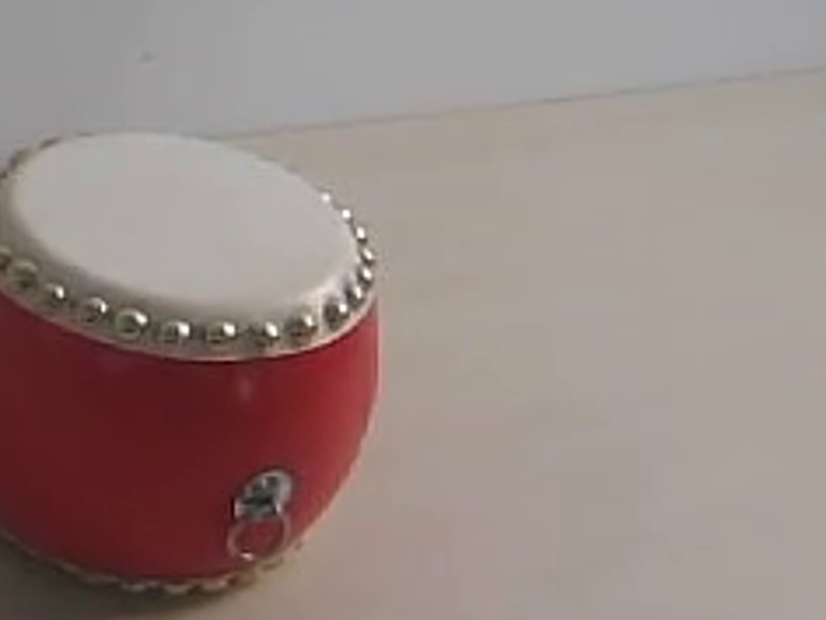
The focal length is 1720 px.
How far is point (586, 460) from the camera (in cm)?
63.9
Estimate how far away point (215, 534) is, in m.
0.505
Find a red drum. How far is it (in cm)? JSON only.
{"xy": [159, 324], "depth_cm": 47.6}
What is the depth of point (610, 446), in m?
0.650
